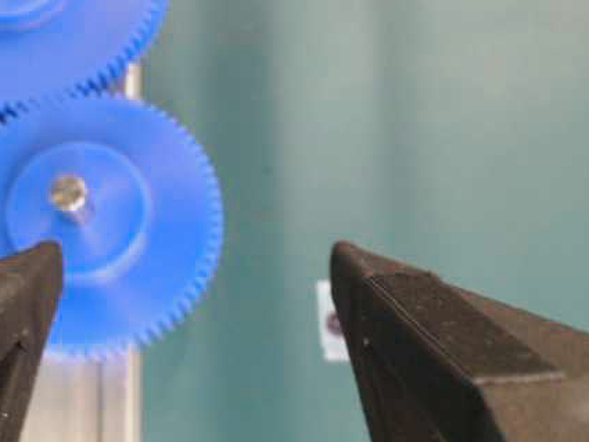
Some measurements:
Operator: distance camera the shaft at pixel (69, 194)
[inches]
Robot: 11.4
Operator: Between the spot at pixel (434, 7) and the spot at pixel (158, 396), which is at greater depth?
Robot: spot at pixel (434, 7)
Operator: Estimate how far from the lens the spot at pixel (89, 423) is. [inches]
Robot: 13.6
